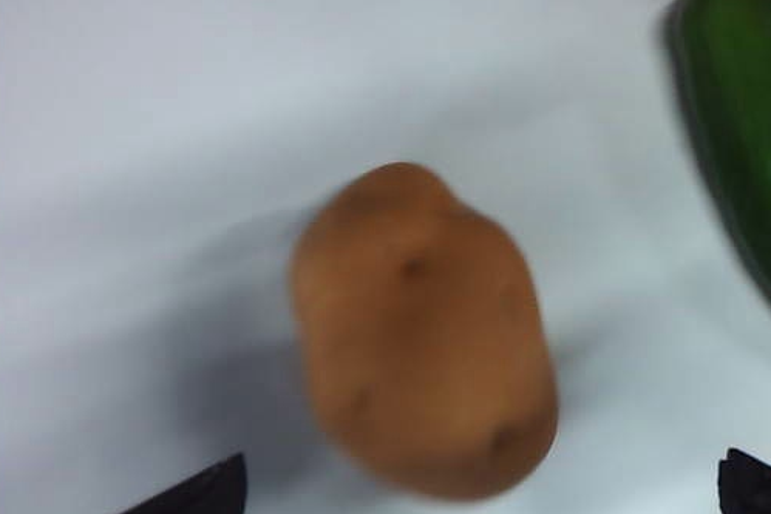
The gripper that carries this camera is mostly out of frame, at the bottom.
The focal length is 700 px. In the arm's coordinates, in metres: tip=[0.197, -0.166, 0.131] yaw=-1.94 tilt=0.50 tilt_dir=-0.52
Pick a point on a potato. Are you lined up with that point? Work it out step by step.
Potato: pixel (431, 378)
Spot straight below the gripper: (474, 482)
Error right in the picture ~ -0.011 m
Error up in the picture ~ 0.025 m
Picture right, in the arm's axes = (cos(yaw), sin(yaw)) = (cos(-1.94), sin(-1.94)) = (-0.361, -0.933)
Picture up, in the arm's axes = (-sin(yaw), cos(yaw)) = (0.933, -0.361)
Move = error right * picture right + error up * picture up = -0.011 * (-0.361, -0.933) + 0.025 * (0.933, -0.361) = (0.027, 0.001) m
Goal = tip + move = (0.197, -0.166) + (0.027, 0.001) = (0.224, -0.165) m
Length of the move = sqrt(0.027**2 + 0.001**2) = 0.027 m
Lined up (within 0.02 m)? 0.027 >= 0.02, so no
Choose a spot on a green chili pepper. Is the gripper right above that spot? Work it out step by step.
Green chili pepper: pixel (730, 36)
Spot straight below the gripper: (474, 482)
Error right in the picture ~ 0.081 m
Error up in the picture ~ 0.134 m
Picture right, in the arm's axes = (cos(yaw), sin(yaw)) = (cos(-1.94), sin(-1.94)) = (-0.361, -0.933)
Picture up, in the arm's axes = (-sin(yaw), cos(yaw)) = (0.933, -0.361)
Move = error right * picture right + error up * picture up = 0.081 * (-0.361, -0.933) + 0.134 * (0.933, -0.361) = (0.096, -0.124) m
Goal = tip + move = (0.197, -0.166) + (0.096, -0.124) = (0.293, -0.290) m
Length of the move = sqrt(0.096**2 + (-0.124)**2) = 0.157 m
Lined up (within 0.02 m)? 0.157 >= 0.02, so no
